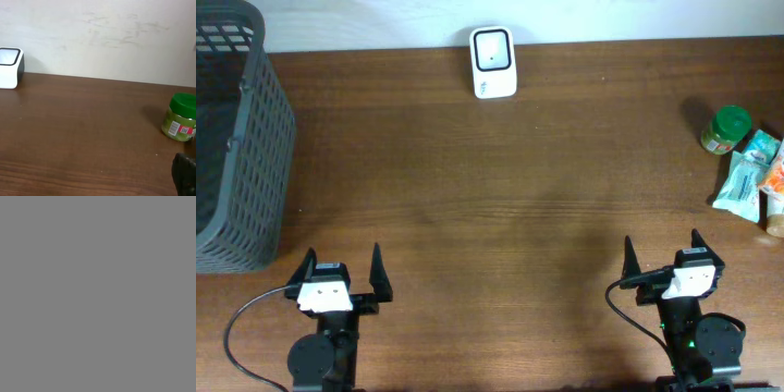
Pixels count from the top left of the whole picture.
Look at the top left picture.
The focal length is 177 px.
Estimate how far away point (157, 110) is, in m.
0.469
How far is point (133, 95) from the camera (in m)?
0.534
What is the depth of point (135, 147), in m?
0.344
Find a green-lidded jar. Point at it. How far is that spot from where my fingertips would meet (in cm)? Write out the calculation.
Where the fingertips would meet: pixel (80, 162), depth ≈ 9.5 cm
Green-lidded jar: pixel (186, 115), depth ≈ 34.1 cm
Forward = object depth − fingertip depth = 34.1 − 9.5 = 24.6 cm
Right of the fingertips ≈ 20.4 cm
Down from the fingertips ≈ 0.1 cm
Total distance = √(forward² + right² + down²) = √(24.6² + 20.4² + 0.1²) = 32.0 cm
